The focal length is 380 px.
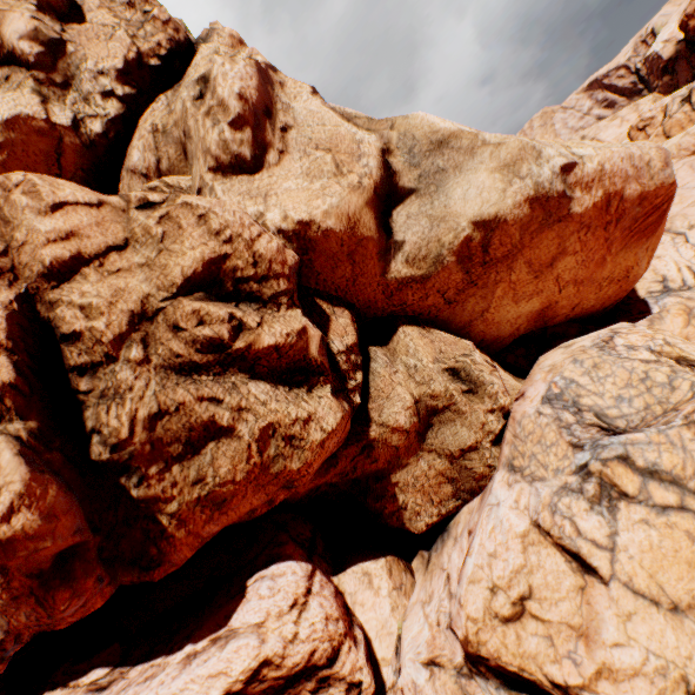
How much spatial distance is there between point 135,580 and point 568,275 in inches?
477

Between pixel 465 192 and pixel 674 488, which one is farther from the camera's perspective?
pixel 465 192

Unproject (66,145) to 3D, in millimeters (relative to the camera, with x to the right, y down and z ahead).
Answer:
(-7719, -5589, 10412)

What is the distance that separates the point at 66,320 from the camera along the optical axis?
6586mm

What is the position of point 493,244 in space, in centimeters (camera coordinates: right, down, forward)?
(327, -233, 826)

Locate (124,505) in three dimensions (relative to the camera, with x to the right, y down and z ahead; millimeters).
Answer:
(-4370, 3069, 7595)

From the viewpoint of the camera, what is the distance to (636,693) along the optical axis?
209 inches

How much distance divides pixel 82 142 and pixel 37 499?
32.5ft

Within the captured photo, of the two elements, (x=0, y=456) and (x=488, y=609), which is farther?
(x=488, y=609)

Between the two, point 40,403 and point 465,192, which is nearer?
point 40,403

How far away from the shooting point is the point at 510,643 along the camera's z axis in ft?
21.2

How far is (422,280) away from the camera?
903 centimetres

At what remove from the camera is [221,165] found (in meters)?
8.14

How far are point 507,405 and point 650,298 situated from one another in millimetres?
6562

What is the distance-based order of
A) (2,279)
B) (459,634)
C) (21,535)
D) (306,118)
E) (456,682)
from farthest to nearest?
(306,118) > (456,682) > (459,634) > (2,279) > (21,535)

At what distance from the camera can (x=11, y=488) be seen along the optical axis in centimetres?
538

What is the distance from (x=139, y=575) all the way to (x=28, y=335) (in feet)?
17.9

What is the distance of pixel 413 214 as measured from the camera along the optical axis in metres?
8.61

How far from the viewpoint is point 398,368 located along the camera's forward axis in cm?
956

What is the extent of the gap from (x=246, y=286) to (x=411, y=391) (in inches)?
182

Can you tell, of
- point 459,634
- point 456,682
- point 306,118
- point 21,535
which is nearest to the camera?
point 21,535

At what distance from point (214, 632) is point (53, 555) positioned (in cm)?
396

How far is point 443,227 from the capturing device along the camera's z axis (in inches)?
328
